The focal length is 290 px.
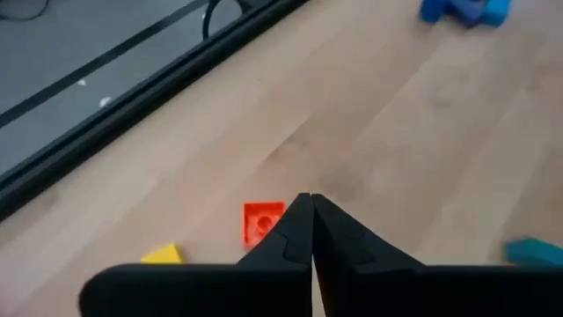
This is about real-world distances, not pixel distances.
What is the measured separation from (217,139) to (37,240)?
0.16 meters

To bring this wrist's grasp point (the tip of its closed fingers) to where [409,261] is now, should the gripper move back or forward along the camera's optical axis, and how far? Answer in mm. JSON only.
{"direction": "back", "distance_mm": 51}

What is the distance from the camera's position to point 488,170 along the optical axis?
0.26 m

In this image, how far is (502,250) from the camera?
223 mm

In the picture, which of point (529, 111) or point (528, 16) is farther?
point (528, 16)

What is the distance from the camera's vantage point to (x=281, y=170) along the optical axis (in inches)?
9.78

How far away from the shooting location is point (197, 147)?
255mm

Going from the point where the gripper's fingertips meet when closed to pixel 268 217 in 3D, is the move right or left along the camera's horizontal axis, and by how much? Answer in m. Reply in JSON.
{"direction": "left", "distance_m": 0.021}

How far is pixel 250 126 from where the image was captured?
0.27 meters

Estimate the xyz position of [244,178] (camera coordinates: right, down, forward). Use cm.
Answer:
(-3.4, 1.5, 24.4)

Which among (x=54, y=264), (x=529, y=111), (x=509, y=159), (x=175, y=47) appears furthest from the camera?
(x=175, y=47)

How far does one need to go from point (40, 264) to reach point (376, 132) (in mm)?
293

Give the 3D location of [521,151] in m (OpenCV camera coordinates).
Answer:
(0.223, -0.009, 0.265)

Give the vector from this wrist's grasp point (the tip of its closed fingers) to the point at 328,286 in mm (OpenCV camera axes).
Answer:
(2, 16, -30)

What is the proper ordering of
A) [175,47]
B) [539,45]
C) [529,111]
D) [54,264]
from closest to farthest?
[54,264] → [529,111] → [539,45] → [175,47]

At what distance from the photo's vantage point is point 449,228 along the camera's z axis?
0.23 m

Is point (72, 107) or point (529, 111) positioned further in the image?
point (72, 107)

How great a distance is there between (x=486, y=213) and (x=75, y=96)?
5.360 feet

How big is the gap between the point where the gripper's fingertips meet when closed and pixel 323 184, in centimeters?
13.6

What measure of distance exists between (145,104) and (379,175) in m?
0.22

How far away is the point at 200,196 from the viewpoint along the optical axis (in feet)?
0.77

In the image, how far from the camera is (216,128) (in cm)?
26.5

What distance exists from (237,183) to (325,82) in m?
0.14

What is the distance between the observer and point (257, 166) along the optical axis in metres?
0.25

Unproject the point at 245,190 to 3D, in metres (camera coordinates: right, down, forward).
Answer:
(-0.032, 0.025, 0.239)

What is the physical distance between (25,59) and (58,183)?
5.625 ft

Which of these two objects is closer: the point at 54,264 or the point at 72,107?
the point at 54,264
